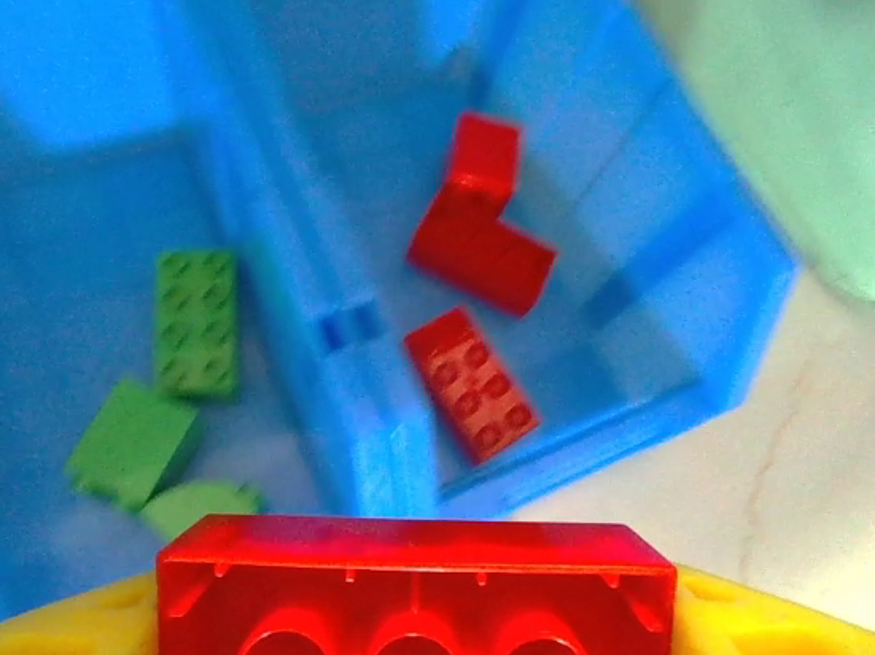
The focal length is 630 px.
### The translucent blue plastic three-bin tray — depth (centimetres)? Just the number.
27.2

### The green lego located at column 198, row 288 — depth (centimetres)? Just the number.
26.1

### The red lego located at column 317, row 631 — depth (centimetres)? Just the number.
7.2

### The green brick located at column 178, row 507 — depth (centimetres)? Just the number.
22.1

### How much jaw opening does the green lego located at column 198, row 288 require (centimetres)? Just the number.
3.2

